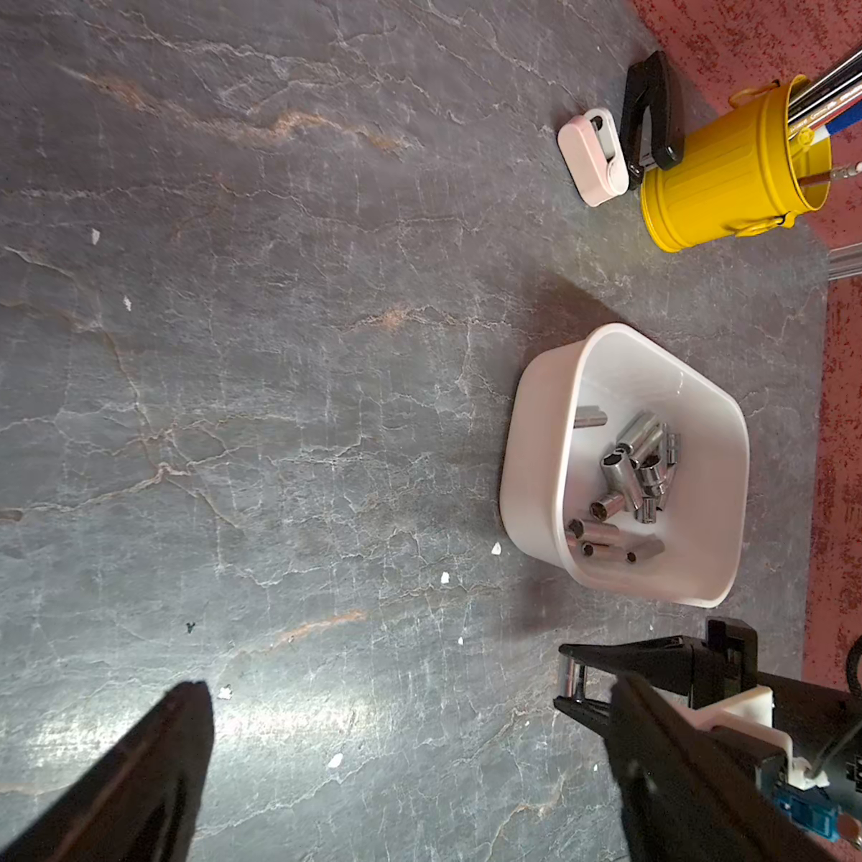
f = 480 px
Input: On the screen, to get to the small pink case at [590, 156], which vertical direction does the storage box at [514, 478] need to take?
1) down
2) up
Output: 2) up
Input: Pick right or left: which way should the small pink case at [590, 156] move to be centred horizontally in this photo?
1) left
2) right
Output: 1) left
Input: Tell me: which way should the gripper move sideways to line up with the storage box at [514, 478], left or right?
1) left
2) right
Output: 2) right
